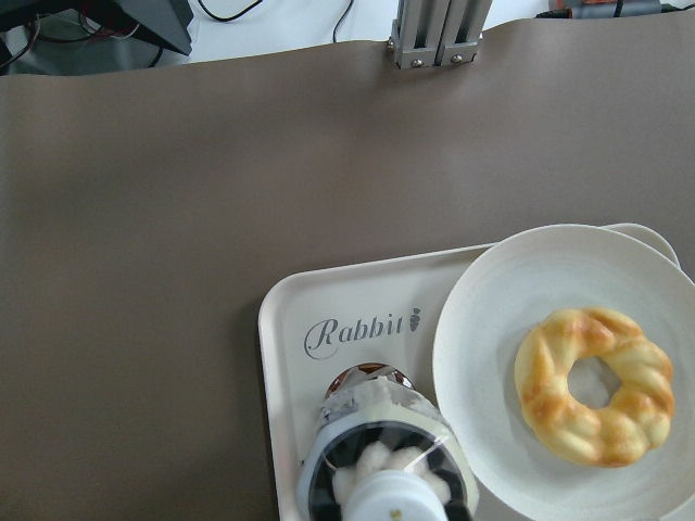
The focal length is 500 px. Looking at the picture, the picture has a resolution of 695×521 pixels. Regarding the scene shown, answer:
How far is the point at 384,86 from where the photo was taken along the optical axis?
16.40 inches

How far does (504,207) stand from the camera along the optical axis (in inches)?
15.34

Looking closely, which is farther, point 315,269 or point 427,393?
point 315,269

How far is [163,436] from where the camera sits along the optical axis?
35.5 centimetres

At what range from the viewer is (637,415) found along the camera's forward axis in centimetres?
32.4

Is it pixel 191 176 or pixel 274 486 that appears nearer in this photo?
pixel 274 486

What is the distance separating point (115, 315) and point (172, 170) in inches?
4.74

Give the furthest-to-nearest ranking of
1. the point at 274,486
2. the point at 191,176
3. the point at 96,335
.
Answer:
the point at 191,176, the point at 96,335, the point at 274,486

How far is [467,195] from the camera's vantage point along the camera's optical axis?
1.288 feet

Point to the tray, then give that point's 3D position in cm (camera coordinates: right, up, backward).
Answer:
[294,358], at (-3.9, -7.3, -36.5)

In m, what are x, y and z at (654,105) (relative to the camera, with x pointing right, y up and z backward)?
(0.249, 0.125, -0.408)

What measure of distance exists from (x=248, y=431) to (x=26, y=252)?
0.727ft

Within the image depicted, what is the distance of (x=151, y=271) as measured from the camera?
1.256 ft

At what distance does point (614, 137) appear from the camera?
0.402m

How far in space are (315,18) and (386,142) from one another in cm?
22.4

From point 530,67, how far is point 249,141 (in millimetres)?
241

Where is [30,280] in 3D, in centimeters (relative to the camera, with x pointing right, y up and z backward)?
(-24.3, -1.7, -38.3)

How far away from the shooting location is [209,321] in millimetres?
373

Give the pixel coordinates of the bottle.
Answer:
[386,455]
